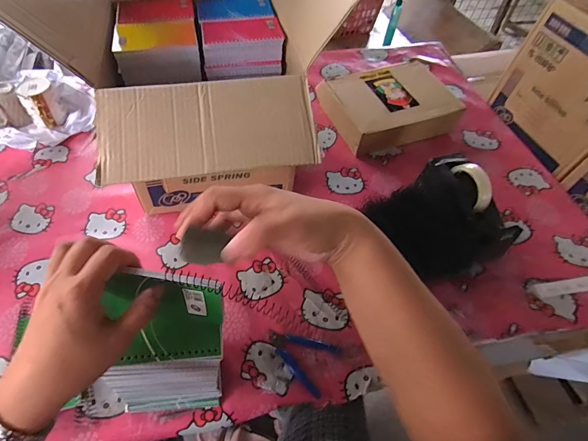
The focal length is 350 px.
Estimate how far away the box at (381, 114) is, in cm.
85.8
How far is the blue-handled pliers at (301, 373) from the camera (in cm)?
56.8
